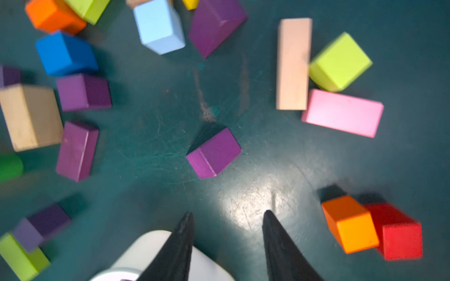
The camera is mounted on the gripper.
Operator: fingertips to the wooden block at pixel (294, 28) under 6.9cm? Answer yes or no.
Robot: No.
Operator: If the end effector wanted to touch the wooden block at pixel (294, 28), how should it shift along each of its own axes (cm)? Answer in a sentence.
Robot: Measured from the fingertips in the gripper frame, the wooden block at pixel (294, 28) lies 6.0cm right, 10.3cm up and 10.1cm forward.
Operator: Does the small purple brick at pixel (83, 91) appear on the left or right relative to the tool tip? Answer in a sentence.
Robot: Aligning the TCP with the small purple brick at pixel (83, 91) requires a shift to the left.
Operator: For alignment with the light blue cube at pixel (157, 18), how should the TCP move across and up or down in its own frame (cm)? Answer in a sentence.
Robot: The in-plane displacement from the gripper axis to the light blue cube at pixel (157, 18) amounts to 6.0cm left and 11.0cm up.
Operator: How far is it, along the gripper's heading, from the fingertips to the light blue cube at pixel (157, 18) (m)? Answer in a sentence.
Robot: Along the tool axis, the light blue cube at pixel (157, 18) sits beyond the tool tip by 0.100m.
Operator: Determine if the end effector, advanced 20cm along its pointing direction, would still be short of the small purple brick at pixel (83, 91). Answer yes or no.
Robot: No.
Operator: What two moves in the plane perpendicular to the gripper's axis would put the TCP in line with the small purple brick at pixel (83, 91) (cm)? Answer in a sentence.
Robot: To line the gripper up with the small purple brick at pixel (83, 91) in its own frame, it should move 13.8cm left and 5.4cm up.
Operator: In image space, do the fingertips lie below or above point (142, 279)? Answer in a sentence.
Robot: The fingertips appear above point (142, 279) in the image.
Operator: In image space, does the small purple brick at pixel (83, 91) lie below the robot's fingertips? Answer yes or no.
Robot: No.
